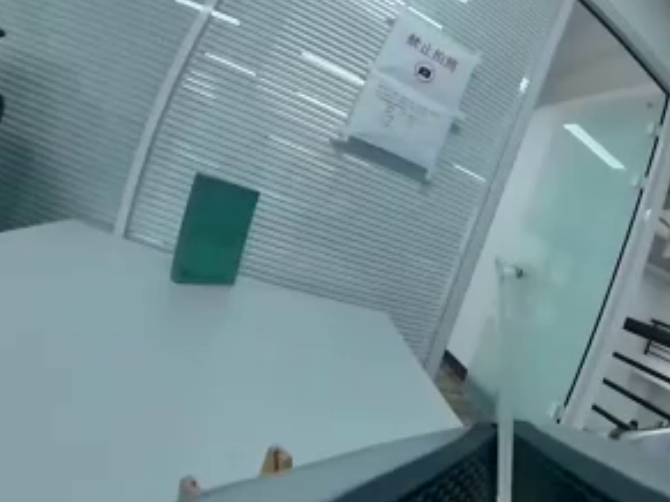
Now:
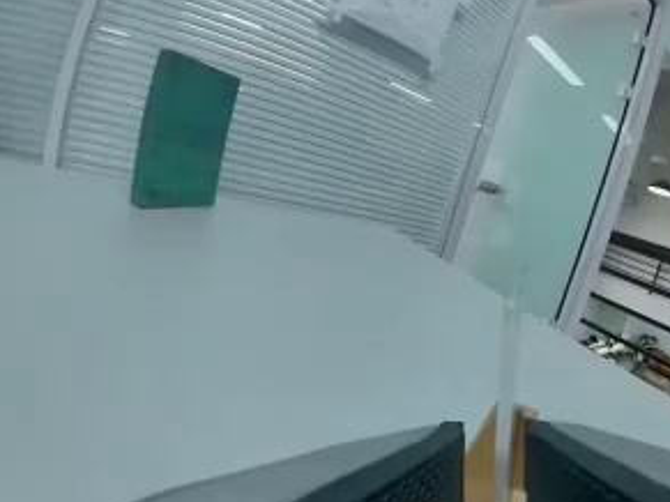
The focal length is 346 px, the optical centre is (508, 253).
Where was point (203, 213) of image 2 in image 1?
[226, 291]
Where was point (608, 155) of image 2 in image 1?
[621, 245]
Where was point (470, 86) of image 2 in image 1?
[467, 189]
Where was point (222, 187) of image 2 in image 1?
[243, 270]
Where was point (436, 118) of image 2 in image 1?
[433, 218]
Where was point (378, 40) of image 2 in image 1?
[381, 154]
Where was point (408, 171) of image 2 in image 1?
[407, 263]
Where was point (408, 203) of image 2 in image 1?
[406, 291]
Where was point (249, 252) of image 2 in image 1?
[240, 327]
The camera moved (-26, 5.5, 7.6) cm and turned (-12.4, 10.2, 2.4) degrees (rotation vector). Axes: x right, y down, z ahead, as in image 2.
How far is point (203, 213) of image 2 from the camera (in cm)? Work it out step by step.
Same point in image 1: (226, 291)
Lens distortion: too large to triangulate
Depth ~ 51.2 cm
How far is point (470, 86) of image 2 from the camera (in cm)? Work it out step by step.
Same point in image 1: (467, 189)
Lens distortion: too large to triangulate
Depth ~ 106.0 cm
